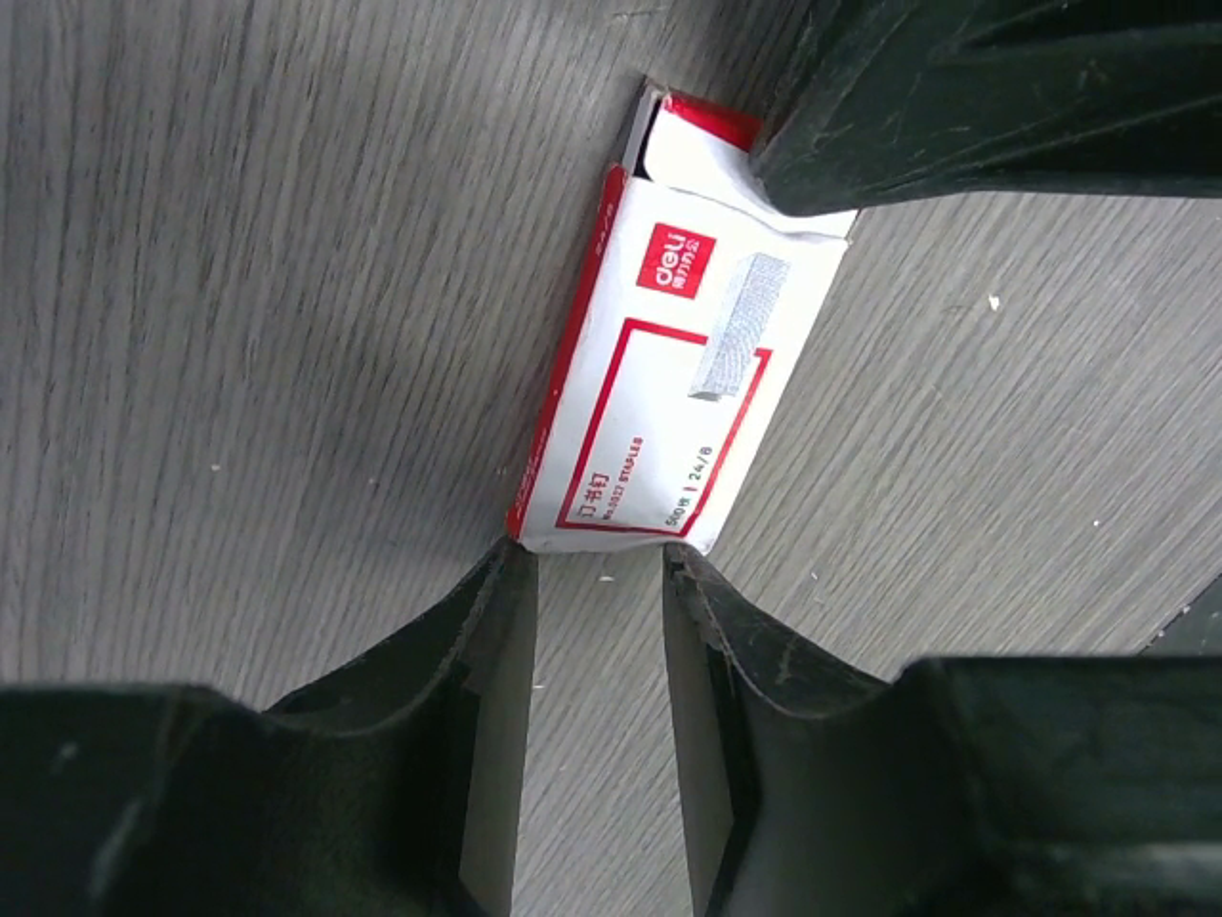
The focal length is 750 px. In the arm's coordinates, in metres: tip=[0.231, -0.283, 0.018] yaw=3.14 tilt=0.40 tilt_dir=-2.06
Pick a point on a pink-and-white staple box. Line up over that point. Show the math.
Pink-and-white staple box: pixel (657, 363)
Spot straight below the gripper: (591, 538)
Offset right in the picture ≈ 0.009 m
Offset up in the picture ≈ 0.044 m
Picture right, in the arm's axes = (cos(yaw), sin(yaw)) = (cos(3.14), sin(3.14)) = (-1.000, 0.002)
Picture up, in the arm's axes = (-sin(yaw), cos(yaw)) = (-0.002, -1.000)
Move = offset right × picture right + offset up × picture up = 0.009 × (-1.000, 0.002) + 0.044 × (-0.002, -1.000) = (-0.009, -0.044) m
Goal = tip + move = (0.231, -0.283) + (-0.009, -0.044) = (0.222, -0.327) m
Length of the move = √((-0.009)² + (-0.044)²) = 0.045 m
Lined up before moving (within 0.02 m)? 0.045 ≥ 0.02, so no
